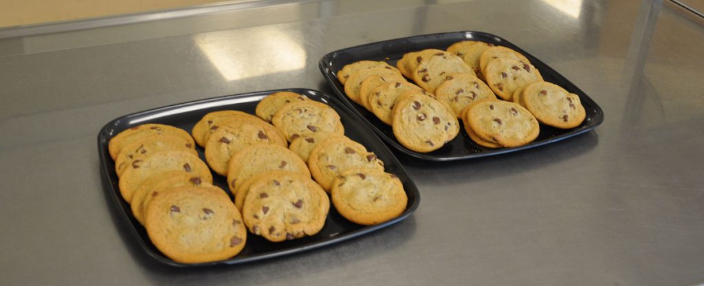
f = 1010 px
How wide does the golden brown cookie at (x=196, y=225) measure? Round it.
0.09m

